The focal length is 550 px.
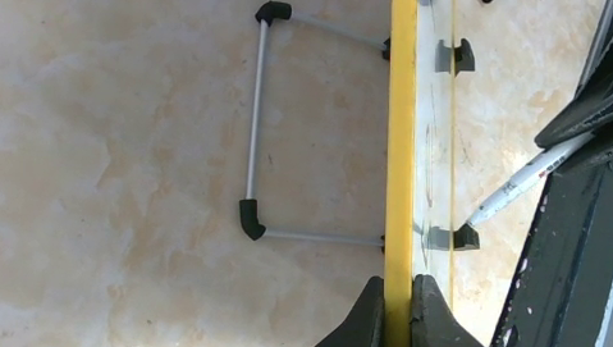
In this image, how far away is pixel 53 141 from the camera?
1.042 ft

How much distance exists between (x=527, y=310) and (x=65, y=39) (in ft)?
1.271

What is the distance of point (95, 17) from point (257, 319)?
19.6 cm

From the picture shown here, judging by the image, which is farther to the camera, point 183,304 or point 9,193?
point 183,304

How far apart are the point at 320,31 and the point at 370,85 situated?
52 mm

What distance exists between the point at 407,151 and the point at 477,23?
0.403 m

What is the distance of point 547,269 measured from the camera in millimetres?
465

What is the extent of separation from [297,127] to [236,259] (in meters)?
0.097

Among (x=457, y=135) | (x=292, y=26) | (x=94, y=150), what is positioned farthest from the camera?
(x=457, y=135)

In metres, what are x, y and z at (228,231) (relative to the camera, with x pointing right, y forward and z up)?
(-0.046, 0.348, -0.036)

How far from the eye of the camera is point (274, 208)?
0.363 meters

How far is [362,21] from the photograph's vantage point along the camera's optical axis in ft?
1.377

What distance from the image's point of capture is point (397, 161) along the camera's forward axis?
11.8 cm

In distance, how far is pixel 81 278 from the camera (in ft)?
1.018

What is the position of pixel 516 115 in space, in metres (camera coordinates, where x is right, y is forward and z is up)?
(0.189, 0.481, 0.053)

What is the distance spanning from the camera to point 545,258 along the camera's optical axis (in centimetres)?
46.6

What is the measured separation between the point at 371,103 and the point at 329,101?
0.035 meters

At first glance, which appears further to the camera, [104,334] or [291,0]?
[291,0]

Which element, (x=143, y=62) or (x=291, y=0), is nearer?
(x=143, y=62)

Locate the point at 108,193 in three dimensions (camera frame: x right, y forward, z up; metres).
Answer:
(-0.106, 0.323, -0.012)

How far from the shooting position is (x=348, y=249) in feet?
1.249

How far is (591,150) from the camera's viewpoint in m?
0.231

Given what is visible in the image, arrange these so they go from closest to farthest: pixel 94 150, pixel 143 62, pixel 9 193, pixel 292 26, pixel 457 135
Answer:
pixel 9 193 < pixel 94 150 < pixel 143 62 < pixel 292 26 < pixel 457 135
